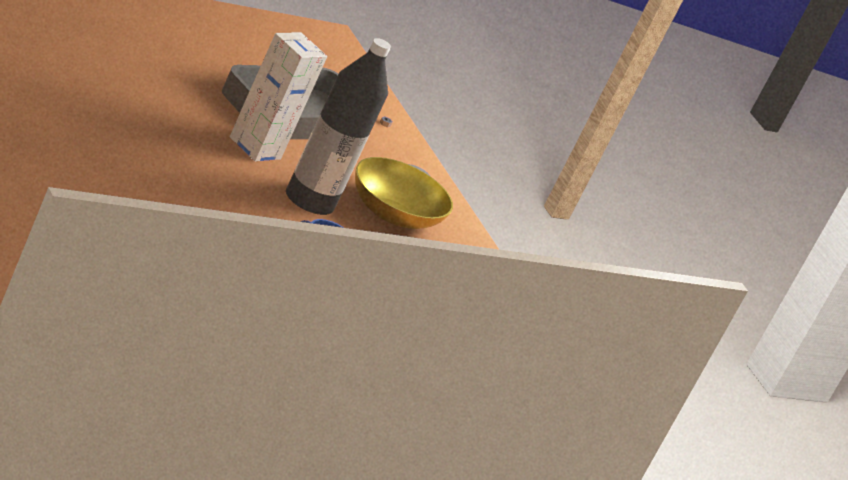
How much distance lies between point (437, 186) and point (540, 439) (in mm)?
677

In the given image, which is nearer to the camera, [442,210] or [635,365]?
[635,365]

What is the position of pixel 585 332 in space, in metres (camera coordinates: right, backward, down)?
(0.238, -3.858, 0.136)

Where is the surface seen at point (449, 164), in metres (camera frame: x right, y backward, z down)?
(0.061, -6.282, -0.181)

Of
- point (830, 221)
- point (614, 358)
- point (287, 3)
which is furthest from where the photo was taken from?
point (287, 3)

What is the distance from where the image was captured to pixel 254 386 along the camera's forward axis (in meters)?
3.666

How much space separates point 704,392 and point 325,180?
5.862 ft

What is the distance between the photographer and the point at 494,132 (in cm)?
654.2

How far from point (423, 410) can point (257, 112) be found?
77.7 centimetres

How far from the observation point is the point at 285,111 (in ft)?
14.326

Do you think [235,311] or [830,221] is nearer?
[235,311]

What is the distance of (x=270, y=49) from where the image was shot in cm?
435.1

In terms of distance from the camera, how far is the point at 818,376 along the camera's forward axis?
235.16 inches

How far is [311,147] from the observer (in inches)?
169.01

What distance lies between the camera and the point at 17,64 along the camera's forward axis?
14.240 feet

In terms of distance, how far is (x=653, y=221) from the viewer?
648.7cm

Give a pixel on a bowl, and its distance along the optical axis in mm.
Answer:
[401,193], 4496 mm

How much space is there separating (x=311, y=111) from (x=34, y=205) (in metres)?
0.785
